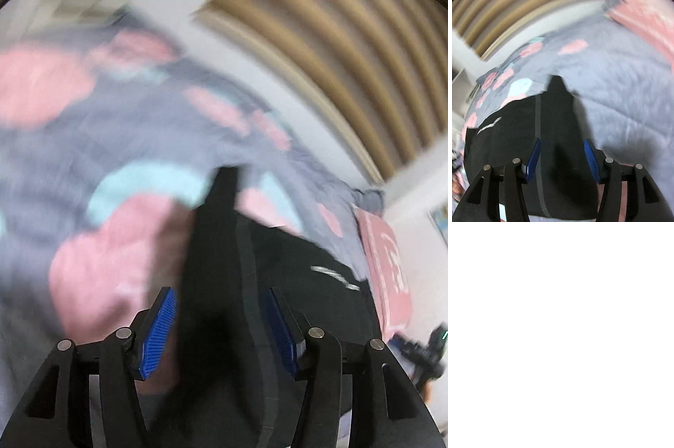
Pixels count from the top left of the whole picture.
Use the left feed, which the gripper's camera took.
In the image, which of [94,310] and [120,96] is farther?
[120,96]

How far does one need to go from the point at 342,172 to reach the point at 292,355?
1.302 meters

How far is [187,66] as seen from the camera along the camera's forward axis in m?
0.647

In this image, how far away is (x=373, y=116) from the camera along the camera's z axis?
791 millimetres

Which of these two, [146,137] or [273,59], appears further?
[273,59]

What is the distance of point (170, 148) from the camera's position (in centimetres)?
32.8

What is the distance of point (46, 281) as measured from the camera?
4.81 inches

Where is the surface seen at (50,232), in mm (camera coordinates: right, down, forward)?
(-159, 5, 146)

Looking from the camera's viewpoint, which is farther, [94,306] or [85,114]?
[85,114]

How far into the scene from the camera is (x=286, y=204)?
0.542m

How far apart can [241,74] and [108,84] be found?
693mm

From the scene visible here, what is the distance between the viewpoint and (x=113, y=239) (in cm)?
19.0

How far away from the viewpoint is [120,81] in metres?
0.339

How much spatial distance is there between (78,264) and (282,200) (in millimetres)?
483

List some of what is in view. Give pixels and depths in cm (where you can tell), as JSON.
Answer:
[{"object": "black garment", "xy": [295, 276]}, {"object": "slatted wooden wall", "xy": [347, 69]}, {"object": "pink cushion", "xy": [388, 262], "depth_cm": 78.8}]

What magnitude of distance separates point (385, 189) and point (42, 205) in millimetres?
1527

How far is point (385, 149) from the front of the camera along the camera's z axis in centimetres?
90.8

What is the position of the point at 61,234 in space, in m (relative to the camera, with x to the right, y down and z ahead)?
(-0.150, 0.007, 0.154)
